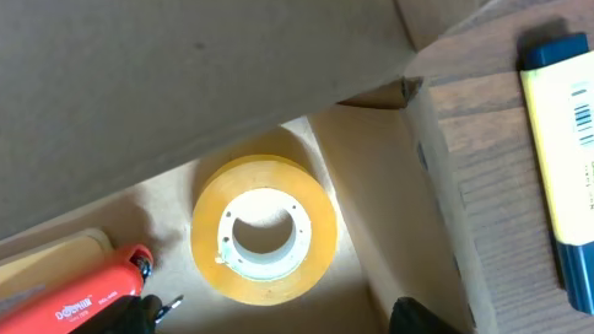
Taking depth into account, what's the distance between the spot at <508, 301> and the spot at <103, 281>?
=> 17.5 cm
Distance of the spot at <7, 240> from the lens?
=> Roughly 14.7 cm from the viewpoint.
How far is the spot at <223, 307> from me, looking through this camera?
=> It's about 16.6 cm away.
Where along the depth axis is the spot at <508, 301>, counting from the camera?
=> 19.0 cm, roughly.
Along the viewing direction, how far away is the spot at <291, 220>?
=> It's 15.7 cm away.
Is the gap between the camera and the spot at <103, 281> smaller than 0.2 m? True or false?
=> True
